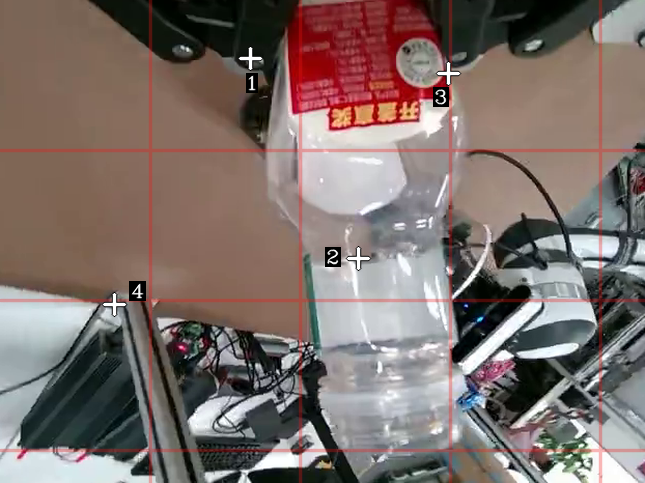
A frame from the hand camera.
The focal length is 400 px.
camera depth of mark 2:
105 millimeters
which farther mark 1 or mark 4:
mark 4
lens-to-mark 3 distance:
97 millimeters
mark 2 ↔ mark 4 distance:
647 millimeters
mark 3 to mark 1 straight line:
51 millimeters
